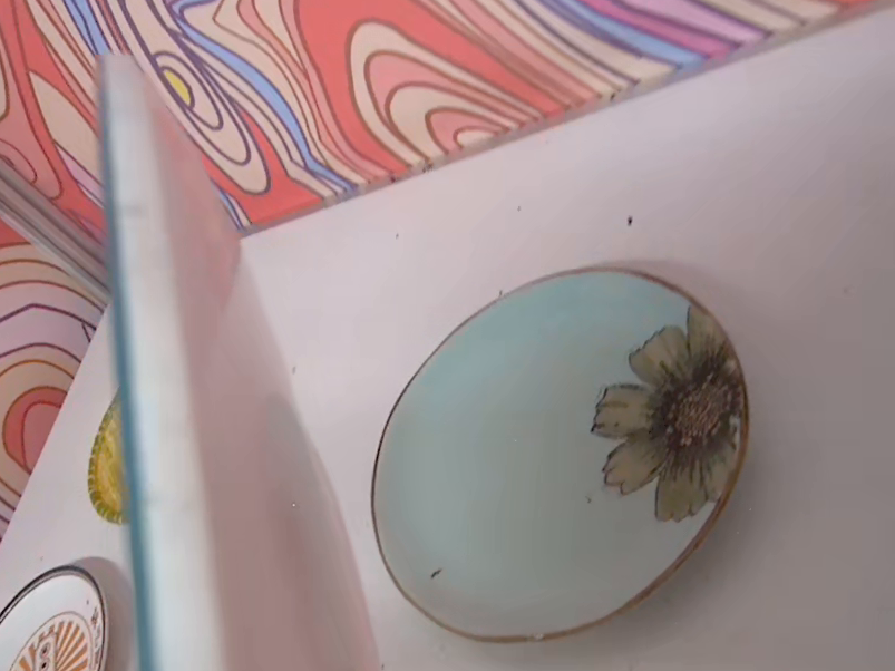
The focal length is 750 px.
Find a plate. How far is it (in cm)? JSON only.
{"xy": [565, 435], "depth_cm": 40.1}
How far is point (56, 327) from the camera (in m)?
0.845
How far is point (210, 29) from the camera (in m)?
0.596
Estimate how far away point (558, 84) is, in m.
0.550
